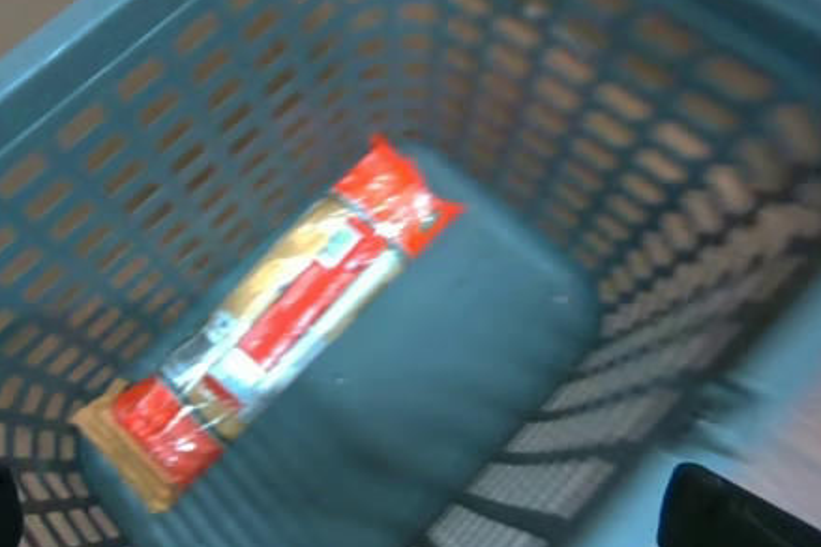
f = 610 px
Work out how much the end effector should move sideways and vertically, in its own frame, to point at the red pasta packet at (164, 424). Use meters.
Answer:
0.112 m to the left, 0.193 m down.
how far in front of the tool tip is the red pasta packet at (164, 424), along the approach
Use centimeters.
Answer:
About 25.4 cm.
